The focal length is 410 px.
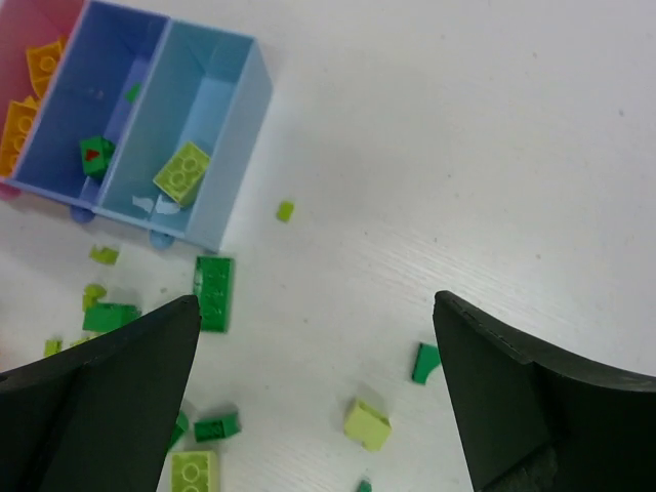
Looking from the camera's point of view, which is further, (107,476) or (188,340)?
(188,340)

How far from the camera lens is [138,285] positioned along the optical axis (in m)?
0.359

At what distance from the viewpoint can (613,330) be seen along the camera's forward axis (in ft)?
1.070

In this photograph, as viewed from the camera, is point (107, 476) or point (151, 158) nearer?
point (107, 476)

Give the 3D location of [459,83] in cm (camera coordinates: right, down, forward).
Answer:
(12.0, -15.3, 37.2)

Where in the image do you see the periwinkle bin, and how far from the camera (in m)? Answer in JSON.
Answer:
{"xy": [98, 62], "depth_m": 0.352}

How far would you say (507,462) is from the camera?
0.088 m

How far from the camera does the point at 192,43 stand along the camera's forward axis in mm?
341

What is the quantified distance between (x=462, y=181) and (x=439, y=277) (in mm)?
87

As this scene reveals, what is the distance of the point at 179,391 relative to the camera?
12.9cm

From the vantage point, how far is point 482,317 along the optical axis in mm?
113

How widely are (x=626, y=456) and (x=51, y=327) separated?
1.381ft

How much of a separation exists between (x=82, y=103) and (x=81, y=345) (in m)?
0.331

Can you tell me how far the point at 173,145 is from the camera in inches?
14.59

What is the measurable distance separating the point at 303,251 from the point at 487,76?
234mm

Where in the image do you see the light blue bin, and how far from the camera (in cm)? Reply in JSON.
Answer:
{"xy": [205, 92], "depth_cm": 38.3}

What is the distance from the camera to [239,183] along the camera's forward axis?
1.190ft

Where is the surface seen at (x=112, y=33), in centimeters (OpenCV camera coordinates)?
(-19.4, -19.2, 35.7)

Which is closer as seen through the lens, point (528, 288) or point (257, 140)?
point (528, 288)

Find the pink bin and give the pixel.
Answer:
[52, 15]
